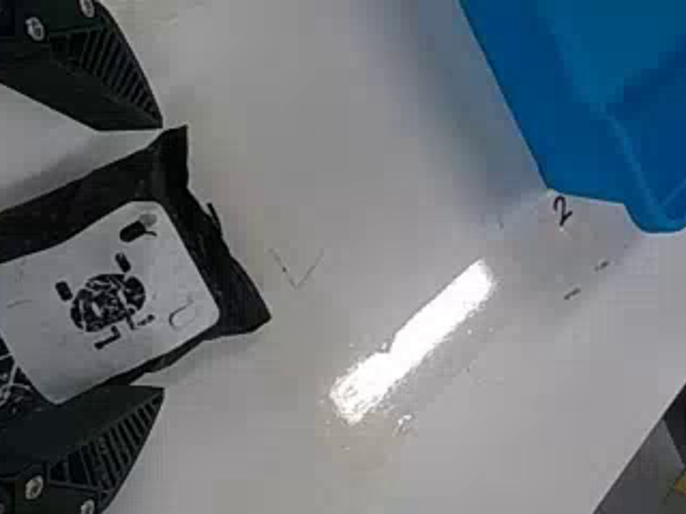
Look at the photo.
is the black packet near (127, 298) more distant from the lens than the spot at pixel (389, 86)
no

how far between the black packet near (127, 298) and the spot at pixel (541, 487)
It comes to 284 millimeters.

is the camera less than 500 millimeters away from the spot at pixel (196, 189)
yes

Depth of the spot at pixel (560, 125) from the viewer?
The depth is 255 millimeters.

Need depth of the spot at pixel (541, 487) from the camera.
About 305 millimeters.

